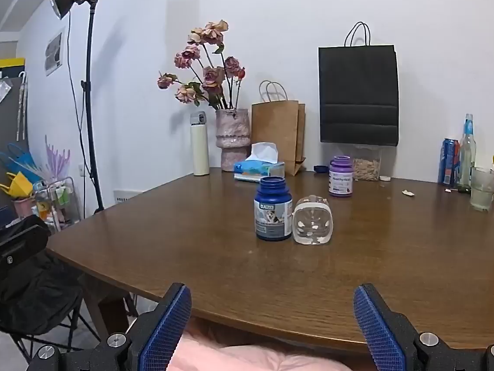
The direction the purple bottle near <341, 176> must move sideways to be horizontally centred in the image is left.
toward the purple bottle near <341, 176>, the camera-relative depth direction for the blue bottle near <273, 215>: farther
Pushing the purple bottle near <341, 176> to the cup moves it, in depth from the camera, closer
